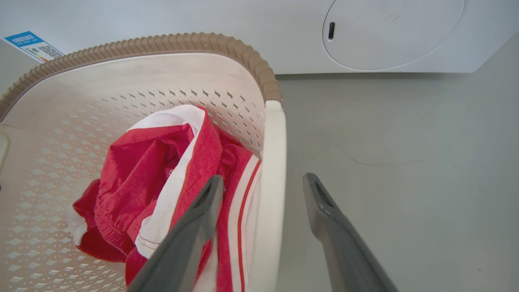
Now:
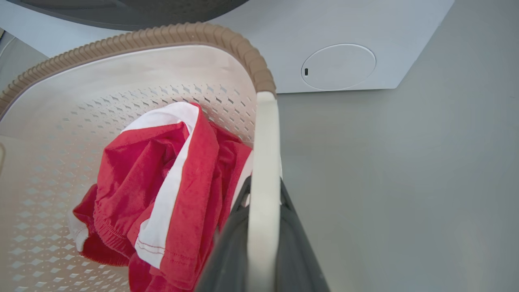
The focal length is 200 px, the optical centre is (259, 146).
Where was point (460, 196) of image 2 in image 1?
[450, 208]
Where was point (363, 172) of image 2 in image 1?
[359, 180]
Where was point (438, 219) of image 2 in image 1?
[428, 229]
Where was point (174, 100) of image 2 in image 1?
[181, 103]
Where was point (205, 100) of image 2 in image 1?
[211, 104]
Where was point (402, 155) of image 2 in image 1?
[397, 166]
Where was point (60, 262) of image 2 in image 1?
[56, 254]
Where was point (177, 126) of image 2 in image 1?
[182, 128]
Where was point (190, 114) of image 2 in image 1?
[196, 116]
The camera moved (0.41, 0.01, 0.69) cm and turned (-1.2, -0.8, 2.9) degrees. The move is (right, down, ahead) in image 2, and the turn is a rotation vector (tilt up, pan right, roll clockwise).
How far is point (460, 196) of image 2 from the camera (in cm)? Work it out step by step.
Same point in image 1: (450, 208)
Lens distortion: too large to triangulate
Estimated depth: about 20.4 cm
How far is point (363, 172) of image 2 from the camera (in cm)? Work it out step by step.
Same point in image 1: (359, 180)
Lens distortion: small
Without the rotation = (359, 180) rotated by (1.2, 0.8, -2.9) degrees = (364, 171)
Shift in x = 364 - 363 = 1 px, too small to triangulate
Estimated depth: about 23.6 cm
